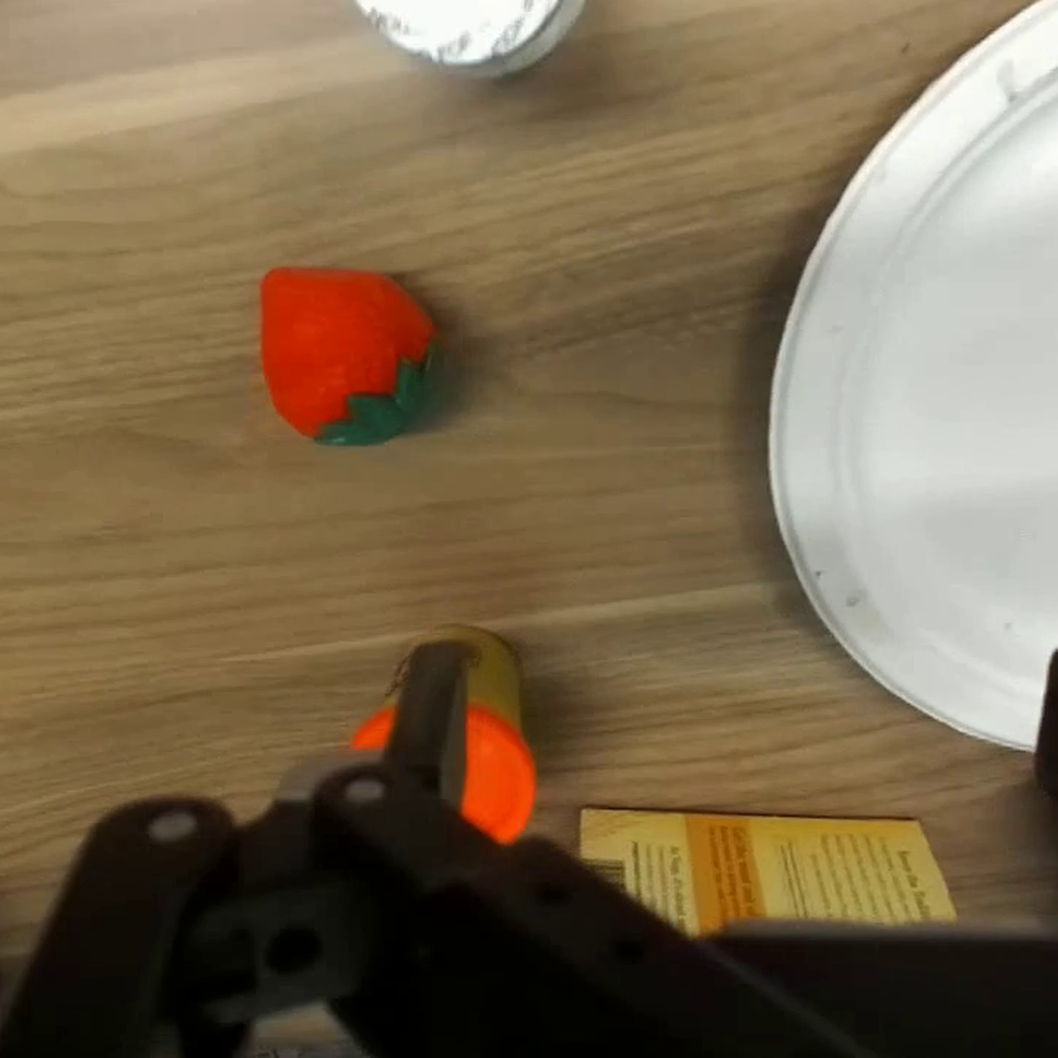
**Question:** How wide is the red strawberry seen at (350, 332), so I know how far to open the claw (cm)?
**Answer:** About 3.9 centimeters across.

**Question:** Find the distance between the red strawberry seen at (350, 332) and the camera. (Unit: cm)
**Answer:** I'd estimate 24.8 centimeters.

